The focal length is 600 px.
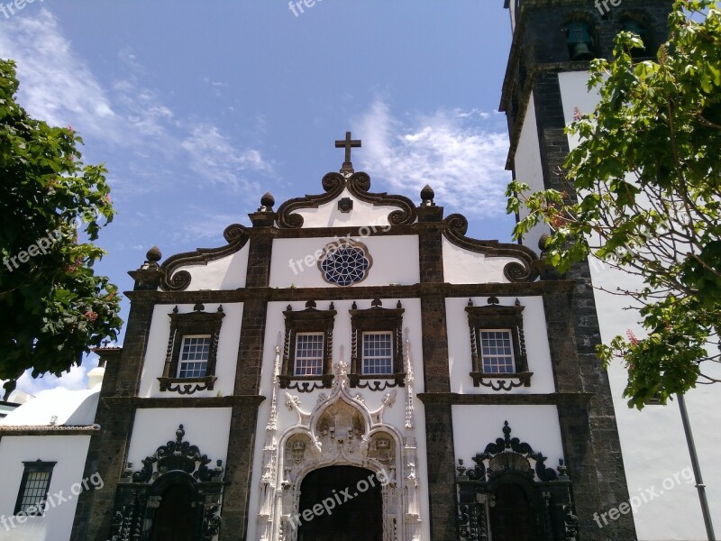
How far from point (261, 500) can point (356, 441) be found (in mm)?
3066

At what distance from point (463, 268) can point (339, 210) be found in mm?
4693

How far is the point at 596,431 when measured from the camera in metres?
16.8

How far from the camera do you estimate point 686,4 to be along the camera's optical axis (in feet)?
28.6

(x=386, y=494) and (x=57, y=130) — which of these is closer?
(x=57, y=130)

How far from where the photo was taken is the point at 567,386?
56.2ft

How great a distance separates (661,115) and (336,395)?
11756mm

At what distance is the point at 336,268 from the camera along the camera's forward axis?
19672 millimetres

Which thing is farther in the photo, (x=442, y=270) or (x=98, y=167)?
(x=442, y=270)

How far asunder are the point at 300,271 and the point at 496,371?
22.9 ft

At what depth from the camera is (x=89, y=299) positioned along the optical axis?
38.5ft

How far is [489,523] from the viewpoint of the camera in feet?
52.7

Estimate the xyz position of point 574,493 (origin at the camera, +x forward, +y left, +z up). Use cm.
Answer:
(1602, -572, -596)

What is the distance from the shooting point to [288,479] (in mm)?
17062

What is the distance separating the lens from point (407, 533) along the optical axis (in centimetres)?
1584

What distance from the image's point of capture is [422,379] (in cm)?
1762

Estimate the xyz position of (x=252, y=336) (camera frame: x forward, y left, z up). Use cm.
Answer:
(1859, 334, -206)

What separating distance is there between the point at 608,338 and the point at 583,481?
170 inches

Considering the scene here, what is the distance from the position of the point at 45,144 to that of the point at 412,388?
11371 millimetres

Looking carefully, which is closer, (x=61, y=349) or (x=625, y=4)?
(x=61, y=349)

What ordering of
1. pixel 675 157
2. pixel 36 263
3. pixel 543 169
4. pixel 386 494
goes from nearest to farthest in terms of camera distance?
pixel 675 157 < pixel 36 263 < pixel 386 494 < pixel 543 169

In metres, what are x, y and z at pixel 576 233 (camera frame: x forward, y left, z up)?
(10.23, -3.69, 0.62)

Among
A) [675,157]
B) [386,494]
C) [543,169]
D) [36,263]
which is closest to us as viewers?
[675,157]
